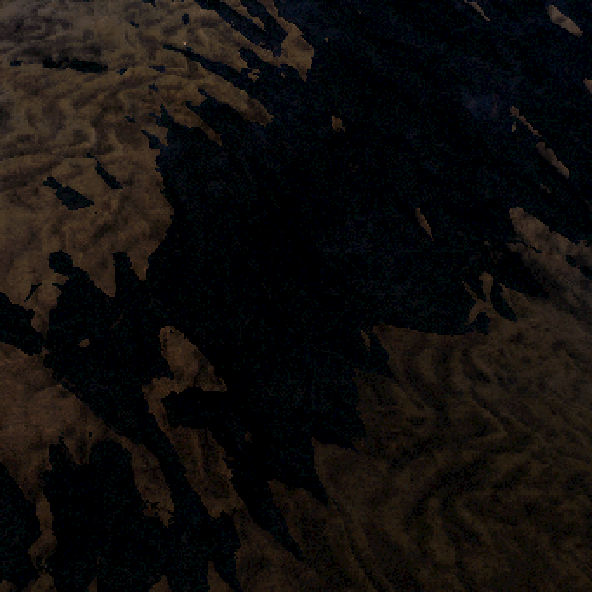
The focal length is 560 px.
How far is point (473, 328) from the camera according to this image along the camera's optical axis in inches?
175

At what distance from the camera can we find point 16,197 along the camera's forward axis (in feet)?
10.1

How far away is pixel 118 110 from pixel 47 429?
2.54m

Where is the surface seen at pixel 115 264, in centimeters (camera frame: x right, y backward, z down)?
(-97, -286, -16)

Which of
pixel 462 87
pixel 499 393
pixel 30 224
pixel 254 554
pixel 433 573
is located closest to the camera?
pixel 254 554

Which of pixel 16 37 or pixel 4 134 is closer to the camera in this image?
pixel 4 134

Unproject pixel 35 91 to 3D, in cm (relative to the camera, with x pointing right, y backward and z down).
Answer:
(-201, -407, -157)

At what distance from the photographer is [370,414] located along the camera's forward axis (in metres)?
3.60

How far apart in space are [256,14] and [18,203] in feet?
11.6

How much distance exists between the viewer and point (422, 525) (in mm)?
2978

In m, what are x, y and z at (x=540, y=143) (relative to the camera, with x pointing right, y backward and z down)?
(2.26, -5.94, -1.44)

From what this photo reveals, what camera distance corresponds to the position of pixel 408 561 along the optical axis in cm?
278

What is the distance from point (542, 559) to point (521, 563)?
107 millimetres

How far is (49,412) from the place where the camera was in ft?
7.71

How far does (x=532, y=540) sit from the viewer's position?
296 cm

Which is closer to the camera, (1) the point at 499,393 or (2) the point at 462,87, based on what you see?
(1) the point at 499,393

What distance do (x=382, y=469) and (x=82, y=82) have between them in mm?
3516

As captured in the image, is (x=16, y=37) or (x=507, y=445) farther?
(x=16, y=37)

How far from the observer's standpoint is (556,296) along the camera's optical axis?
492 centimetres

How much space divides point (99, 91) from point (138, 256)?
190 centimetres

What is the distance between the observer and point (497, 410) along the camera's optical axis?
3.85 metres

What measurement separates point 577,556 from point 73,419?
2494 mm

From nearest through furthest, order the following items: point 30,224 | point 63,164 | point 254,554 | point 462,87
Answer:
point 254,554
point 30,224
point 63,164
point 462,87
